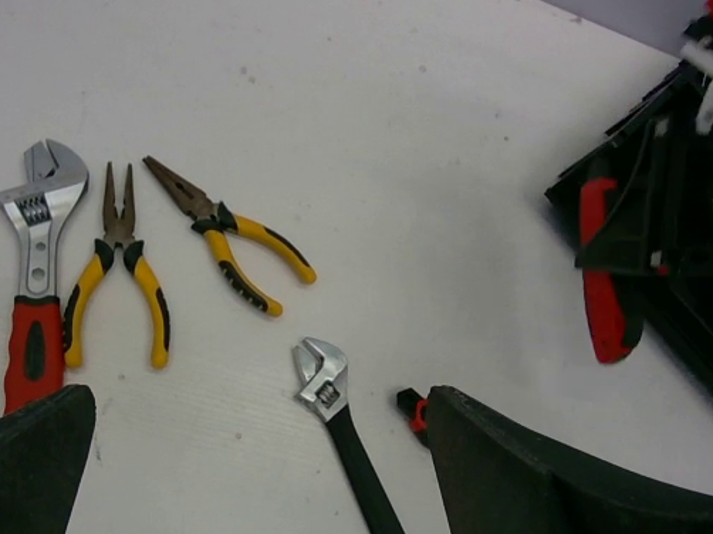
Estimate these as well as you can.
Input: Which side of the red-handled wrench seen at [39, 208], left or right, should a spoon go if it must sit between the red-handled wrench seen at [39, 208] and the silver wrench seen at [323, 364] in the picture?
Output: right
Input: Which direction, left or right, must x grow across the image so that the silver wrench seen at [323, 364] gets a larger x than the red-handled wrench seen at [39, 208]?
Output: right
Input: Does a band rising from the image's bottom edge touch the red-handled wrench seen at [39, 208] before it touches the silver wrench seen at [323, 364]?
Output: no
